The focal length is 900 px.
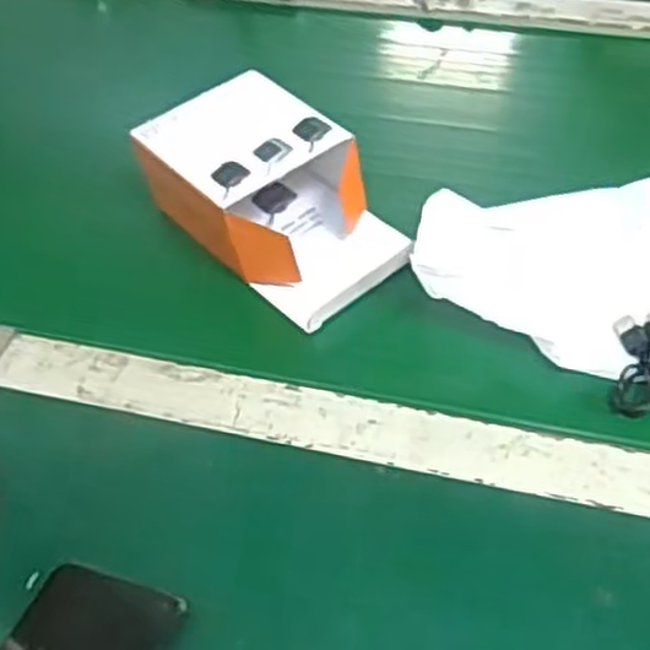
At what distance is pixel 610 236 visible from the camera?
0.56m

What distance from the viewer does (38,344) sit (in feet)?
1.89

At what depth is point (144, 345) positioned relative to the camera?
1.21 meters

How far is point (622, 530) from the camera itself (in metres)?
0.42

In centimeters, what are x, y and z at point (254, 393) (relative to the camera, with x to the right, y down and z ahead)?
(-3.7, 4.0, 52.0)

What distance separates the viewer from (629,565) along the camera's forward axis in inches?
15.87

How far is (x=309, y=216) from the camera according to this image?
2.045ft

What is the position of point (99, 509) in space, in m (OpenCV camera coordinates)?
(-0.114, 0.098, 0.487)

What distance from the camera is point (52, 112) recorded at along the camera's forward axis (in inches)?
46.11

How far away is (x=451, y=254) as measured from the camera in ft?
1.78

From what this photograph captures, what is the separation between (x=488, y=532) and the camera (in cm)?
42.7

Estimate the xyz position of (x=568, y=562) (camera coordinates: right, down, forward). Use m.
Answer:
(0.117, 0.114, 0.410)
